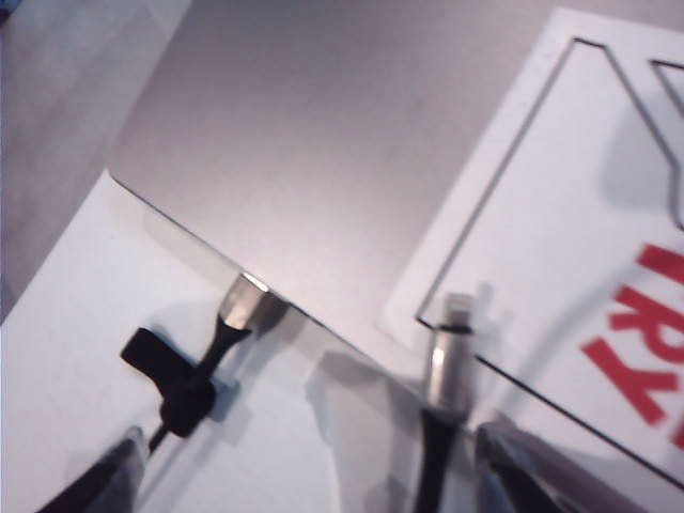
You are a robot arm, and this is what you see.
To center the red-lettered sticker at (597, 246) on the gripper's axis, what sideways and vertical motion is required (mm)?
In the tool frame, pointing the fingers straight at the red-lettered sticker at (597, 246) calls for a shift of 62 millimetres right and 31 millimetres up.

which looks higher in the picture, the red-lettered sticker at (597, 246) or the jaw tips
In the picture, the red-lettered sticker at (597, 246) appears higher than the jaw tips.

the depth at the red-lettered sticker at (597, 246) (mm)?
The scene depth at the red-lettered sticker at (597, 246) is 104 millimetres.

